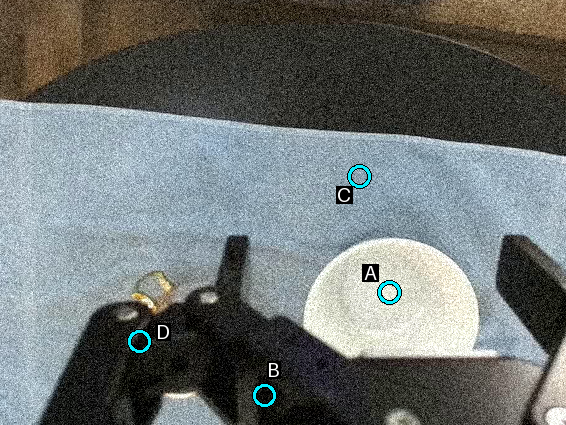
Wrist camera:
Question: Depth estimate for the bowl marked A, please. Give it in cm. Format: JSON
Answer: {"value_cm": 48.1}

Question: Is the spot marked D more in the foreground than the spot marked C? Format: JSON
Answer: {"value": true}

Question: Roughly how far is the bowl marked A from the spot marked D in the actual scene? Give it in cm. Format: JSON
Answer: {"value_cm": 41.0}

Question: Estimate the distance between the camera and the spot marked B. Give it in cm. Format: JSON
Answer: {"value_cm": 10.0}

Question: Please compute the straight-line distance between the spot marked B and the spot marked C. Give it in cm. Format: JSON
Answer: {"value_cm": 38.7}

